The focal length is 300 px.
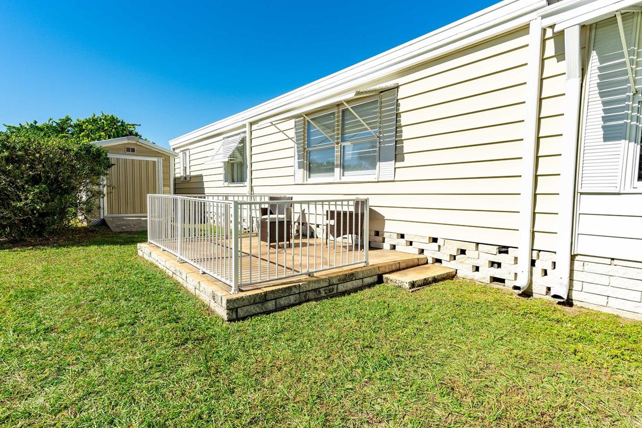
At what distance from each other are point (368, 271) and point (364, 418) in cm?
223

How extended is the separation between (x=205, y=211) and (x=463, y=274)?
3.54 metres

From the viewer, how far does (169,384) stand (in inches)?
73.2

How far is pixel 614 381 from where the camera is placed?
2.09 meters

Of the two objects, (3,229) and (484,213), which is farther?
(3,229)

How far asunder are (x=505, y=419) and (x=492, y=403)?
12 centimetres

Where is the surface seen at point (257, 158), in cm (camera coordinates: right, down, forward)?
(-170, -145, 775)

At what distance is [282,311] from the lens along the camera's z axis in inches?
119

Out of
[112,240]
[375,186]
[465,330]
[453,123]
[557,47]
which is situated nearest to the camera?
[465,330]

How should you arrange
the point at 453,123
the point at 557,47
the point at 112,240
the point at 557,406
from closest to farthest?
the point at 557,406 → the point at 557,47 → the point at 453,123 → the point at 112,240

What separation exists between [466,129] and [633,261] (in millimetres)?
2163

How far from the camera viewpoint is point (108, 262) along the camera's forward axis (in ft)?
15.4

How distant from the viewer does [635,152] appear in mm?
2990

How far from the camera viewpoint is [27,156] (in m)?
5.63

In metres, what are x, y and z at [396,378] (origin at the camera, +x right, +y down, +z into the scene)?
(0.50, 1.11, 2.03)

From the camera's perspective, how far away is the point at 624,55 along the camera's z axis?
294 centimetres

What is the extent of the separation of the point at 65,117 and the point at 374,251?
3306 cm

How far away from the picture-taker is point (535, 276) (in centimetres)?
354

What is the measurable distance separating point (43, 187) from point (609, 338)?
876 centimetres

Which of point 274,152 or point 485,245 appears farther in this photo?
point 274,152

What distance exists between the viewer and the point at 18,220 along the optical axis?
567cm

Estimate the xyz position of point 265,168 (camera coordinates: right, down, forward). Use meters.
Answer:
(-1.46, -1.17, 7.53)

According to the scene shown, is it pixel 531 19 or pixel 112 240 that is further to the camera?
pixel 112 240
